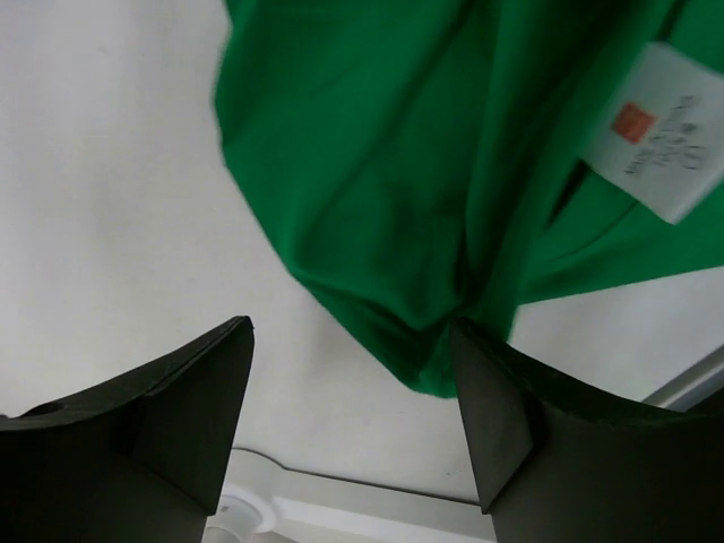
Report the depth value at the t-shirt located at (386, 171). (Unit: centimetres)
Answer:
Its depth is about 14.7 cm.
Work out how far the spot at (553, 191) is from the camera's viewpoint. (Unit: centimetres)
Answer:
Close to 11.1 cm.
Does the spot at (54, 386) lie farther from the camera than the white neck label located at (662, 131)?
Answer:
yes
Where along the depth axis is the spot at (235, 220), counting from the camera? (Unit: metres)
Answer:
Approximately 0.188 m.
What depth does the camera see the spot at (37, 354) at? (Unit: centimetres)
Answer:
Approximately 29.1 cm.
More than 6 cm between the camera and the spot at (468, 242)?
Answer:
yes
